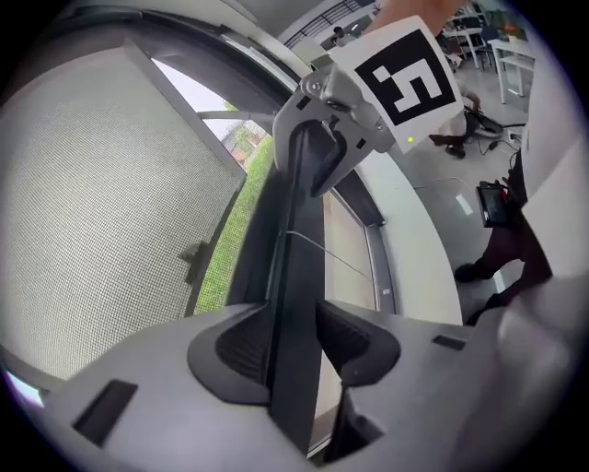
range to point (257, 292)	10.0 centimeters
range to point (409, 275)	55.0 centimeters
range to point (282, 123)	11.6 centimeters
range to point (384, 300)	56.2 centimeters
